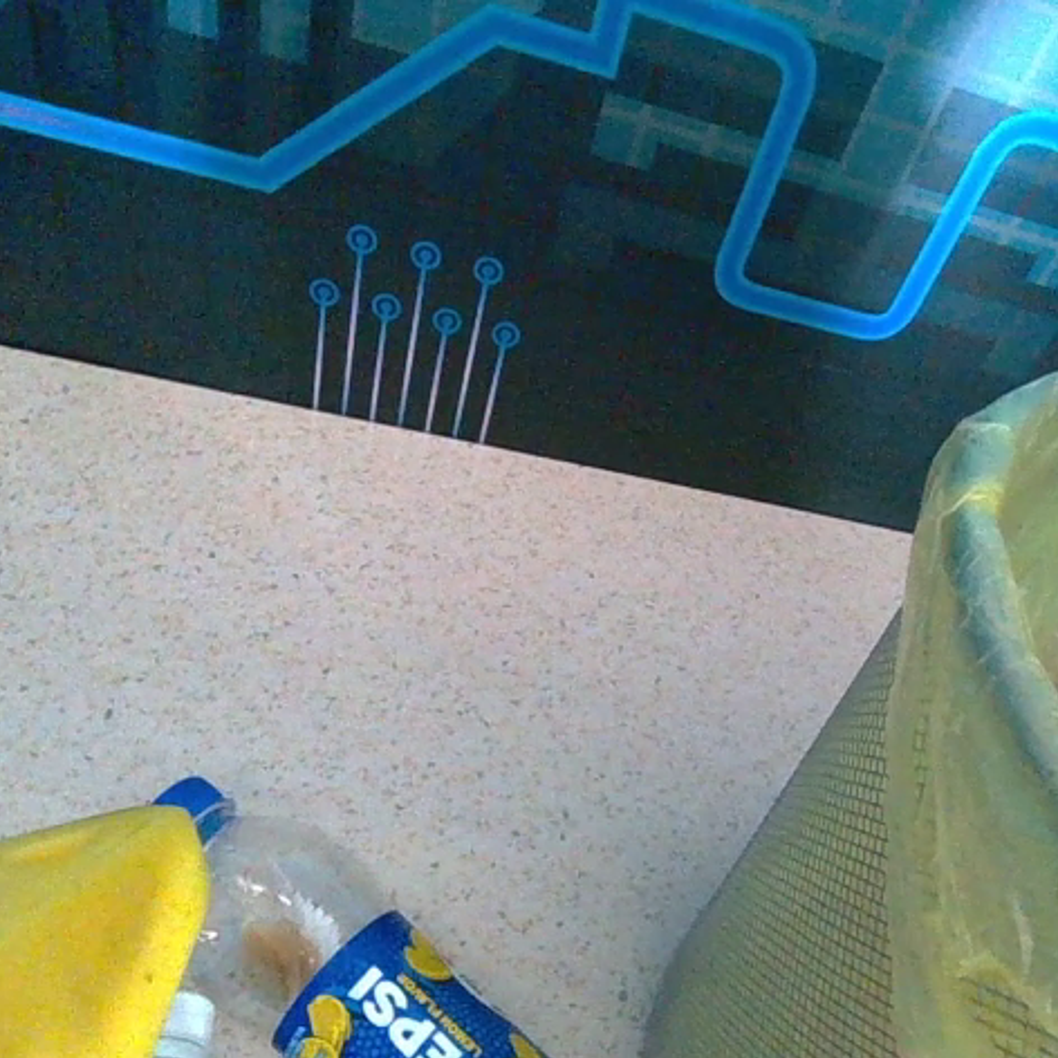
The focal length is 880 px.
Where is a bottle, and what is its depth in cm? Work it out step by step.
Location: (308, 953)
Opposite edges: (266, 1035), (385, 894)
Span in pixels = sqrt((385 - 266)**2 + (1035 - 894)**2) = 185 px
Actual span ~ 6.4 cm
Depth = focal length * actual span / span in pixels = 880 * 6.4 / 185 = 30.4 cm
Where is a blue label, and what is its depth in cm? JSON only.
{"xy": [386, 1009], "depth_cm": 28.2}
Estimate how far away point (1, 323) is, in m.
0.52
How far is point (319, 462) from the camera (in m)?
0.54
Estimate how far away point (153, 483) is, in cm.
48.7
